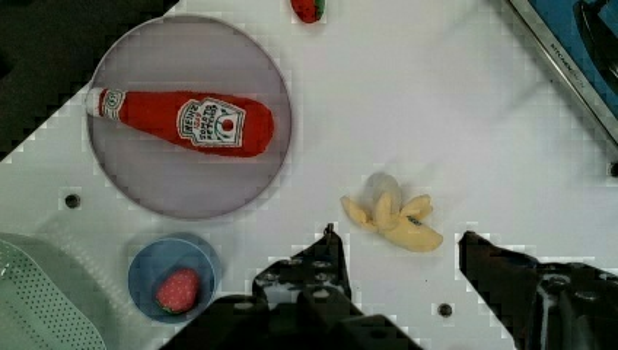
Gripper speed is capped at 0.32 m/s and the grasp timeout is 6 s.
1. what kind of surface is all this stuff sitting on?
A white tabletop
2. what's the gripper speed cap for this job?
0.32 m/s
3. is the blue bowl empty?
No, there's a strawberry in it.
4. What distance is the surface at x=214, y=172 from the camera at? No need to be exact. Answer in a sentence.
I'd say 58 centimetres.
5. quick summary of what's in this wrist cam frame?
A top-down view past dark gripper fingers shows a ketchup bottle toy on a round plate, a strawberry in a blue bowl, a peeled banana toy, part of a green perforated container and another red item at the top edge.
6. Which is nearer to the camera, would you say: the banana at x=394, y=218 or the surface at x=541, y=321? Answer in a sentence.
It's the surface at x=541, y=321.
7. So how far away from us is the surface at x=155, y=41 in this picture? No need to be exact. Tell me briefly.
55 centimetres, roughly.
